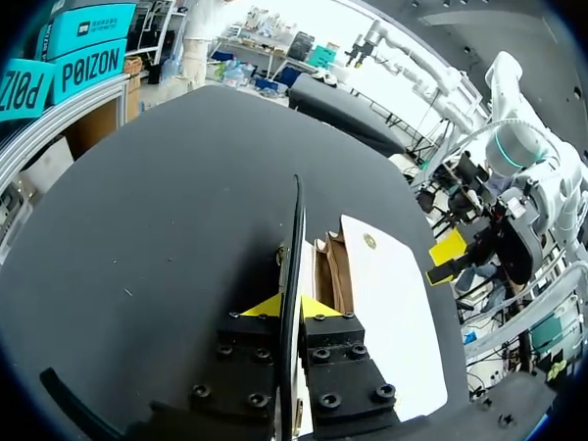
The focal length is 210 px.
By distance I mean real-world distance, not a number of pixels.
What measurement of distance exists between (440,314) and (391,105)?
5156 millimetres

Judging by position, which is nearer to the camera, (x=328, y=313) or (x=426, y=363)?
(x=328, y=313)

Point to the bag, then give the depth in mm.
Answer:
(396, 321), 134 mm

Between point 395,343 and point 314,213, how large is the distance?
0.199 metres

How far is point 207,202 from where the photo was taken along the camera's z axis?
0.222 m

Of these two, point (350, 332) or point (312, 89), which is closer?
point (350, 332)

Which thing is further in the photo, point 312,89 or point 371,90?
point 371,90

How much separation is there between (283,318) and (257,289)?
0.102 m

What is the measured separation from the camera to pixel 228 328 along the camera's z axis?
74mm

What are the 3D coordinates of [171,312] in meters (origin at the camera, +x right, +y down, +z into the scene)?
(-0.099, 0.074, 0.134)

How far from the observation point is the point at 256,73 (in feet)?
12.421

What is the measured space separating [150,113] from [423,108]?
5479 mm

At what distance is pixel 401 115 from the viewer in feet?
13.379

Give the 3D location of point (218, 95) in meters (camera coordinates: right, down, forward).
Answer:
(-0.202, -0.336, 0.457)

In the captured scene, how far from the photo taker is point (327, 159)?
1.381 ft

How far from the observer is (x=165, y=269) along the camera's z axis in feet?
0.503

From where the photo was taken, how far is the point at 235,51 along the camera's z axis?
344.9cm

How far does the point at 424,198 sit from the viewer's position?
1727 millimetres
